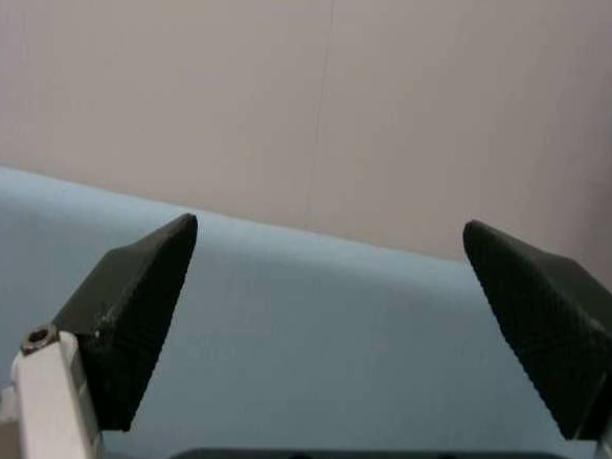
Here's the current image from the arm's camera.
From the lens, the wall at (x=284, y=83) is about 27.2 inches away.
A string stretched from the point at (x=431, y=142) to the point at (x=344, y=192) would measure 7.8 inches.
The direct distance between the point at (x=480, y=130) and the wall at (x=284, y=83) works out to 16.5 inches.
Taking depth into account, the point at (x=232, y=21) and the point at (x=219, y=190) are 10.0 inches apart.
From the viewpoint of this photo, the point at (x=219, y=190) is 27.8 inches away.
The point at (x=480, y=130) appears at a camera distance of 28.3 inches.
In camera coordinates, the point at (x=245, y=106) has a depth of 27.2 inches.
